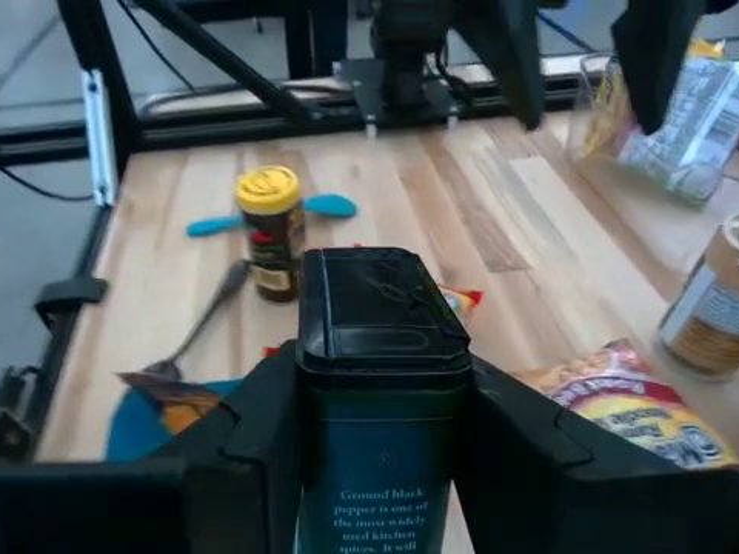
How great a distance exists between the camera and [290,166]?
23.39 inches

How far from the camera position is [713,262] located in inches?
13.18

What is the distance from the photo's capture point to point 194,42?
54.4 centimetres

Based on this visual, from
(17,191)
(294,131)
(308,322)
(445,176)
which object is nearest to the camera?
(308,322)

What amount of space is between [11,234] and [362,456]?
219.6cm

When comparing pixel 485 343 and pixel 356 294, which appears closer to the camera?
pixel 356 294

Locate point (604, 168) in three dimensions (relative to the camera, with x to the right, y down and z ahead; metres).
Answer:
(0.265, -0.123, 0.589)

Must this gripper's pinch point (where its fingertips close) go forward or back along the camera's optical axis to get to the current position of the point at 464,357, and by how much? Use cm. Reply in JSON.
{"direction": "back", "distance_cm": 2.2}

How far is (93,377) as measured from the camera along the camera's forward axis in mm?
370

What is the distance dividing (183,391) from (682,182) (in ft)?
1.71

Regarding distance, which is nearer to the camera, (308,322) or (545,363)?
(308,322)

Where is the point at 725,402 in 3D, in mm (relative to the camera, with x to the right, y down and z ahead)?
(248, 88, 368)

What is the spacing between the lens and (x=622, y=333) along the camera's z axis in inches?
16.31

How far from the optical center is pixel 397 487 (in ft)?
0.29

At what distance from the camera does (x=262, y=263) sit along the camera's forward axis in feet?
1.32

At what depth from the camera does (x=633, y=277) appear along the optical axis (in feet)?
1.51

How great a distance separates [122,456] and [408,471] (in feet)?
0.77

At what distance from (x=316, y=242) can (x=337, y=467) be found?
415 millimetres

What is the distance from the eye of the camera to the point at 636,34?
0.23 meters

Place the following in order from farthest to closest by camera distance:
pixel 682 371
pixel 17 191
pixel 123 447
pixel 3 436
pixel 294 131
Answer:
1. pixel 17 191
2. pixel 294 131
3. pixel 682 371
4. pixel 3 436
5. pixel 123 447

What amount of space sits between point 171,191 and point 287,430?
53.9cm

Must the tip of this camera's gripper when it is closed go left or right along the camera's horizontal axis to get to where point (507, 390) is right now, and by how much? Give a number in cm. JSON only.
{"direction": "right", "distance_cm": 2.0}

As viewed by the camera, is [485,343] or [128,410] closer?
[128,410]

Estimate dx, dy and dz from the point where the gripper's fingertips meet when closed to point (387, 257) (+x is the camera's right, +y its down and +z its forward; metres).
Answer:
(0.002, -0.023, 0.008)

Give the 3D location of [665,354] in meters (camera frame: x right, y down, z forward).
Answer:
(0.219, 0.058, 0.388)

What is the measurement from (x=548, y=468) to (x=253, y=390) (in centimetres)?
4.4

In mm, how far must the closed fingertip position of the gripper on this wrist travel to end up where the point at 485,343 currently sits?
309
